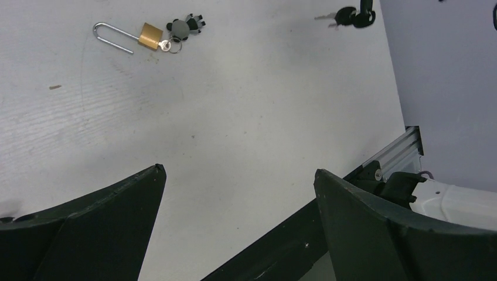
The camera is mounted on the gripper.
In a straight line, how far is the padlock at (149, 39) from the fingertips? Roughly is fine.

approx. 29 cm

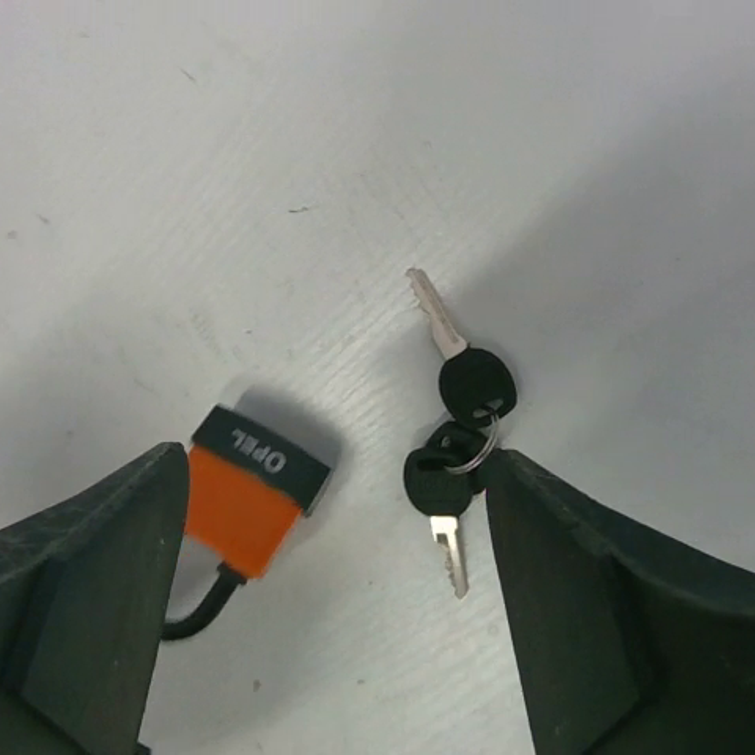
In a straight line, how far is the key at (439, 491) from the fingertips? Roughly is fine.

approx. 8 cm

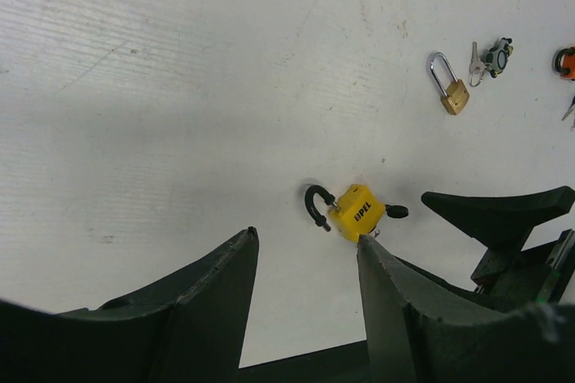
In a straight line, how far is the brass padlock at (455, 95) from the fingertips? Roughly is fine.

approx. 31 cm

